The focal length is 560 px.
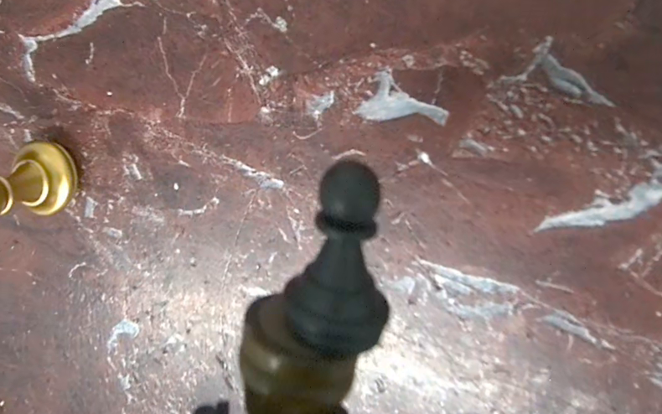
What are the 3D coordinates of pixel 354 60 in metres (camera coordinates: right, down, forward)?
(0.006, -0.041, 0.166)

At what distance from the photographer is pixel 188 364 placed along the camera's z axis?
20.5 centimetres

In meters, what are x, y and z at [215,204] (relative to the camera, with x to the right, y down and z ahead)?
(-0.039, -0.002, 0.187)

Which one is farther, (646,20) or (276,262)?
(276,262)

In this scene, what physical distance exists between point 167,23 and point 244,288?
3.38 inches

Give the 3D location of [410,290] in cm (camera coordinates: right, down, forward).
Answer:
(2.3, 2.2, 18.1)

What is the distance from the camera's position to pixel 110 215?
0.196 metres

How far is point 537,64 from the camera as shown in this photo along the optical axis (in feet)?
0.515

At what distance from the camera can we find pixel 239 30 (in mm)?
170

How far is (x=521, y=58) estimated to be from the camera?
15.7cm

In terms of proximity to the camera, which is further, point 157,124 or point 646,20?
point 157,124

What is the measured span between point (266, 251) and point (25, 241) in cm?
9.7

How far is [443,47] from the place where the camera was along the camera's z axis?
16.0 cm

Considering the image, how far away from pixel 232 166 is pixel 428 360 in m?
0.082

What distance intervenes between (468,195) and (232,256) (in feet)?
0.254

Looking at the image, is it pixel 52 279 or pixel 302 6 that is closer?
pixel 302 6

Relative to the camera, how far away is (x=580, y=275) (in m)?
0.170

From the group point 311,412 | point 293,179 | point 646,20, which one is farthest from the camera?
point 293,179

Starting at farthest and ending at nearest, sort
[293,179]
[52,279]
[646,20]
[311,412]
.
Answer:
1. [52,279]
2. [293,179]
3. [646,20]
4. [311,412]

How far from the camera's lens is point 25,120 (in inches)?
7.64

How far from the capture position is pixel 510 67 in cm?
15.8

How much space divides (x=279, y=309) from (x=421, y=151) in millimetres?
94

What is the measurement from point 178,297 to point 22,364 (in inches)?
3.07
